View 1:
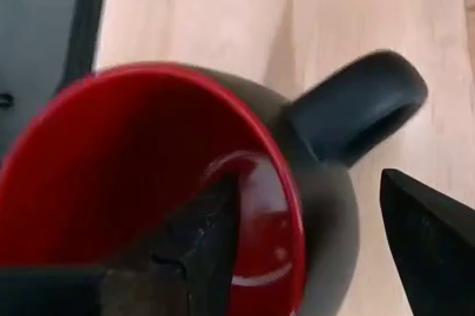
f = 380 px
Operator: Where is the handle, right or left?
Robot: Right.
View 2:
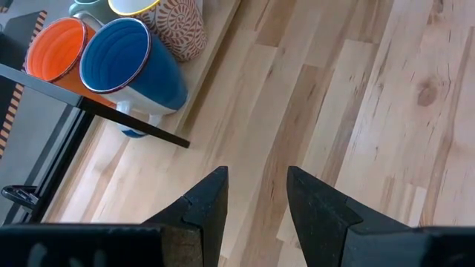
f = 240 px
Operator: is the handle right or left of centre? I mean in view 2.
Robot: Left.
